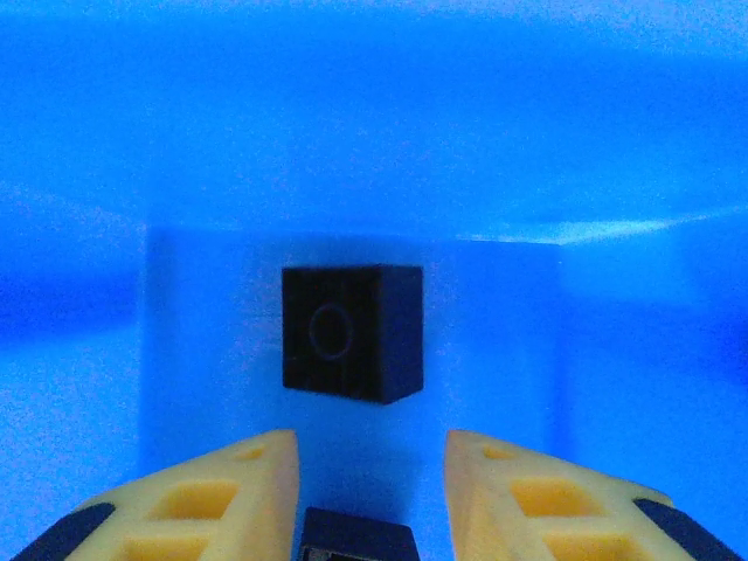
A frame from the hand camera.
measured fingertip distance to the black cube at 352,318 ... 3 centimeters
